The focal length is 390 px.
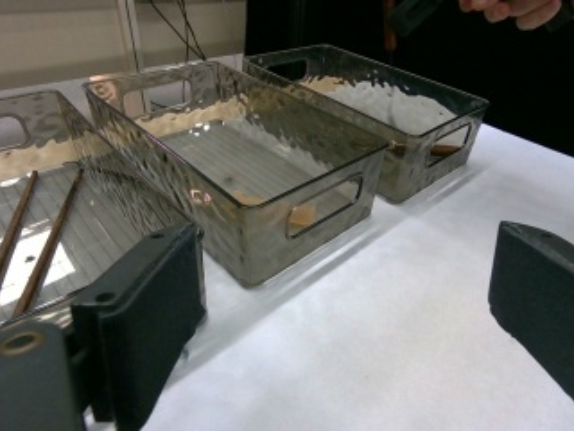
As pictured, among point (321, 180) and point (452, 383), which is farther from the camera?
point (321, 180)

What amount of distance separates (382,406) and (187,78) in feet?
1.294

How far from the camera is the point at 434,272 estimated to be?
0.311 metres

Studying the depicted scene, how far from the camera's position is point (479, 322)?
27.2cm

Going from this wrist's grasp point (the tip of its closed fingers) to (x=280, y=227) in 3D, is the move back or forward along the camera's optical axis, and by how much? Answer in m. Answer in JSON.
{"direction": "forward", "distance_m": 0.160}

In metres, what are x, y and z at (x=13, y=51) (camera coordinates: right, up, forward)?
(-0.781, 0.471, 1.169)

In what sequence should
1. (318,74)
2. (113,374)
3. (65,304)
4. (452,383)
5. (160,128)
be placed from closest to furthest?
(113,374) → (65,304) → (452,383) → (160,128) → (318,74)

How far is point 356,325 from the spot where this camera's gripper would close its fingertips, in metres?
0.173

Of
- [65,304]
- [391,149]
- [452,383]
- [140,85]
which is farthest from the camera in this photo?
[140,85]

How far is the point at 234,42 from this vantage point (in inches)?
60.21

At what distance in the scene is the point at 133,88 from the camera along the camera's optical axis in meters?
0.421

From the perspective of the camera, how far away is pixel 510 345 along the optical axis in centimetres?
25.7

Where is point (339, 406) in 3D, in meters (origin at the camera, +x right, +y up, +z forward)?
(0.031, -0.111, 0.223)

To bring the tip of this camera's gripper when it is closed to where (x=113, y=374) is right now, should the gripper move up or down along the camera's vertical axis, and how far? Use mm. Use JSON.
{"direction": "down", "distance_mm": 19}

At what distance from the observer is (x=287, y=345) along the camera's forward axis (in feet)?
0.834

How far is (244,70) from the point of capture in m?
0.490

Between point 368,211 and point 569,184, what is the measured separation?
0.893ft

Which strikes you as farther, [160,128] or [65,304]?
[160,128]

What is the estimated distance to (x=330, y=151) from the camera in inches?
14.92

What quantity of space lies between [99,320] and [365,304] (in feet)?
0.792

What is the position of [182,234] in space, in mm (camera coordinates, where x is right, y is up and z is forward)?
(-24, -4, 91)

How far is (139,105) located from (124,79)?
31mm

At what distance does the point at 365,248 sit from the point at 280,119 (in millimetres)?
174

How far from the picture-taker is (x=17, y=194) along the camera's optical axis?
0.366 meters

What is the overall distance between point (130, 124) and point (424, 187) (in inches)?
11.38

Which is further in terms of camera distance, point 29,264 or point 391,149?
point 391,149

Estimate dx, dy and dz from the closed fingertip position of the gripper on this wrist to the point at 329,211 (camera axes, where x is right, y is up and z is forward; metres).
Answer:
(0.022, 0.012, 0.255)
